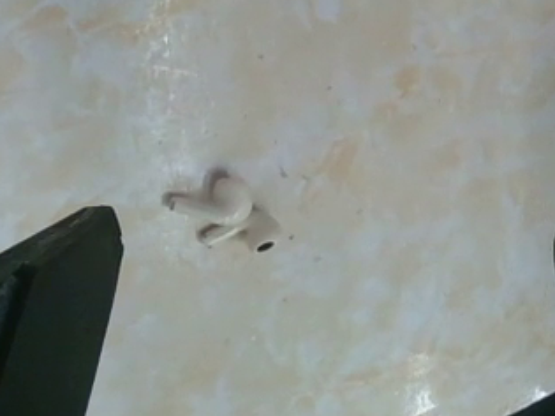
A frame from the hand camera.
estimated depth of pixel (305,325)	350 millimeters
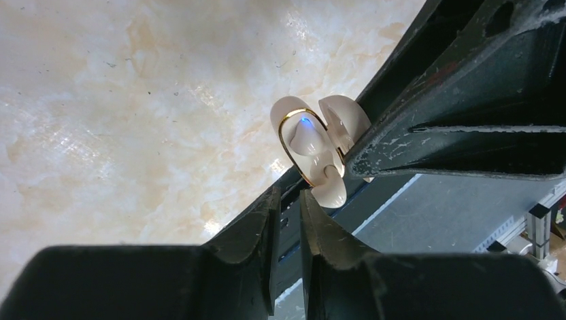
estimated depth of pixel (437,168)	123 millimeters
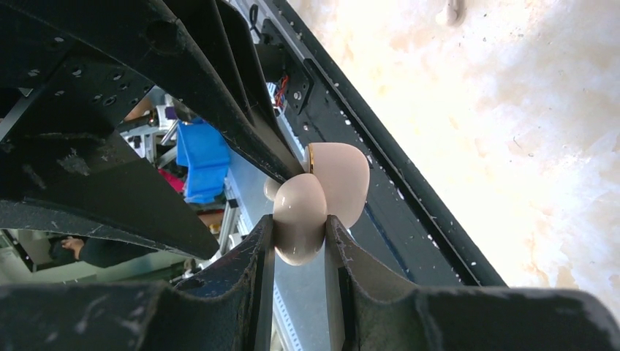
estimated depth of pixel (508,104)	255 millimeters
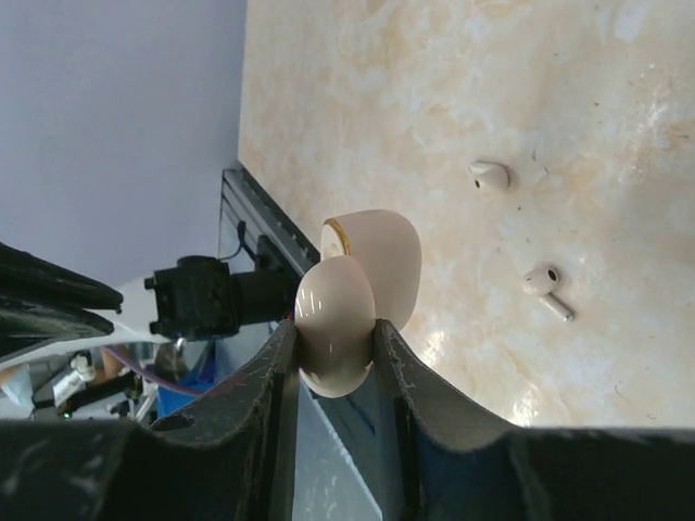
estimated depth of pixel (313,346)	128 millimeters
